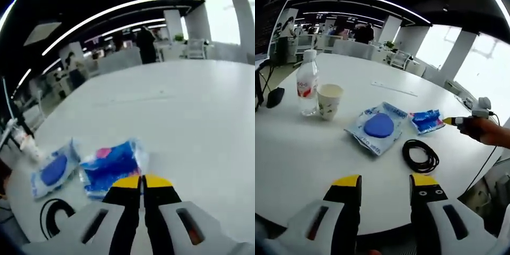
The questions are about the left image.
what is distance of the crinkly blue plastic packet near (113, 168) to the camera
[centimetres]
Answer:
About 15.7 cm.
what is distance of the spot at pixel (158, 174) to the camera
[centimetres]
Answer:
About 17.0 cm.
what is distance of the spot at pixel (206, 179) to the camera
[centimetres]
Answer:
About 13.0 cm.
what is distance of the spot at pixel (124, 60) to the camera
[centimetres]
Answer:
About 89.8 cm.
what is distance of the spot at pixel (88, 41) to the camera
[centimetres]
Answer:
About 270.2 cm.
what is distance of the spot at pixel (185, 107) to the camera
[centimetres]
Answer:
About 27.0 cm.
